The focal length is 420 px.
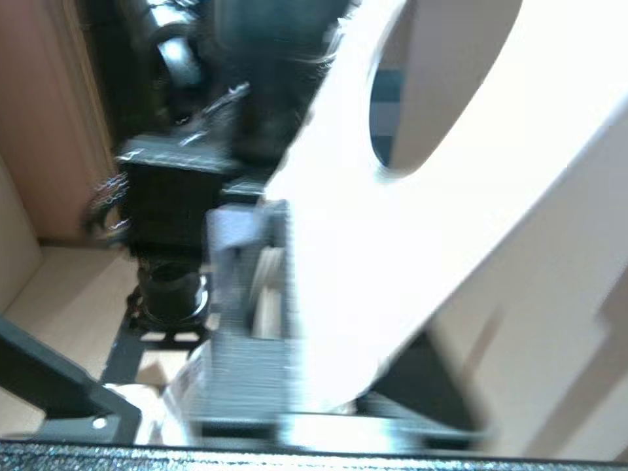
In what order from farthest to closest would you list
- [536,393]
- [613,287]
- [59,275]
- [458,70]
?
[59,275] → [458,70] → [536,393] → [613,287]

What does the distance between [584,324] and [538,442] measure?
0.173 meters

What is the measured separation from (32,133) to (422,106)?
1143mm

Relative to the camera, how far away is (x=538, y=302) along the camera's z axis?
50.3 centimetres

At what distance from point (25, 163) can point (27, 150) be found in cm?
5.2

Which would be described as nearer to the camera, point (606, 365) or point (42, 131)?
point (606, 365)

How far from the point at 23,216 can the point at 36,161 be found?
8.25 inches

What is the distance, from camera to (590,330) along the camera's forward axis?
1.370ft

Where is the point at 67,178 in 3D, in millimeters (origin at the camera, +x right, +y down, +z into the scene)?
(-820, -190, 1335)

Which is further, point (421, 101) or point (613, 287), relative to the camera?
point (421, 101)

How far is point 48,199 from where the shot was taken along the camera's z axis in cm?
137.9

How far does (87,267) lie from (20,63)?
683 mm

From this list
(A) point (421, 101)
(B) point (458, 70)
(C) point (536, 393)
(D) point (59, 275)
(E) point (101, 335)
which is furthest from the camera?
(D) point (59, 275)

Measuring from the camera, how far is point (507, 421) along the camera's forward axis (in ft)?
1.891

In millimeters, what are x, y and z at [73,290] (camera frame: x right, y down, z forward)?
(-809, 184, 1348)

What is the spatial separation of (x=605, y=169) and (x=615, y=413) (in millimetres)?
213

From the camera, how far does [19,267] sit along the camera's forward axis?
1.323 metres

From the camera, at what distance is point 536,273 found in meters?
0.505

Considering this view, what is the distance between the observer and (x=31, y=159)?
128.8 centimetres

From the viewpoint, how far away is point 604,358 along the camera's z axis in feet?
1.308

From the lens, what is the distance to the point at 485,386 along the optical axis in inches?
25.23

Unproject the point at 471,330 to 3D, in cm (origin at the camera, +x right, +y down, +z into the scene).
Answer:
(24.4, 15.0, 68.7)

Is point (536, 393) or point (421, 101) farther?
point (421, 101)
